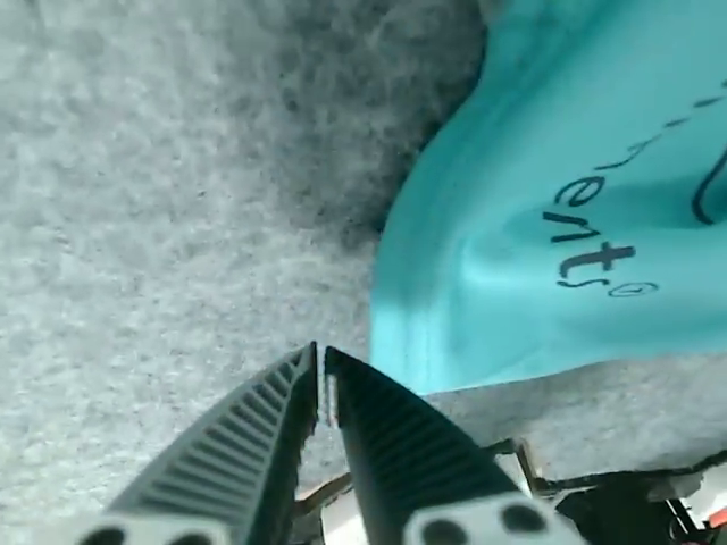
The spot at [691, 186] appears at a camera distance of 136 mm.
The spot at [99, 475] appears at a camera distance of 199 mm.
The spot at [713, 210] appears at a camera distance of 142 mm.
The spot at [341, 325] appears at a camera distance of 160 mm.
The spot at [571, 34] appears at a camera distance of 104 mm.
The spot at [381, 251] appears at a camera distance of 137 mm.
